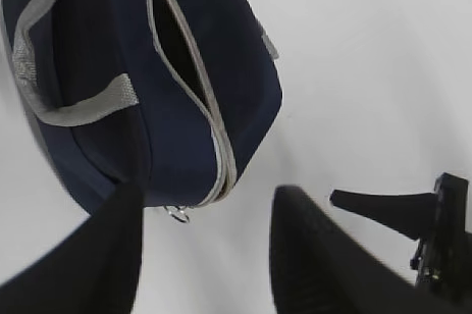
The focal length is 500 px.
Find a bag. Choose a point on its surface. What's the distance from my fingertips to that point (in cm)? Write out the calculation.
Where the fingertips would meet: pixel (212, 233), depth ~ 12.0 cm
Bag: pixel (145, 68), depth ~ 31.8 cm
Ahead = object depth - fingertip depth = 31.8 - 12.0 = 19.8 cm
Right of the fingertips ~ -3.9 cm
Down from the fingertips ~ -5.3 cm
Straight-line distance = sqrt(ahead**2 + right**2 + down**2) = sqrt(19.8**2 + (-3.9)**2 + (-5.3)**2) = 20.9 cm
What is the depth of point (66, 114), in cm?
35.2
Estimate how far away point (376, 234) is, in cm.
58.2
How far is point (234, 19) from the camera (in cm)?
35.8
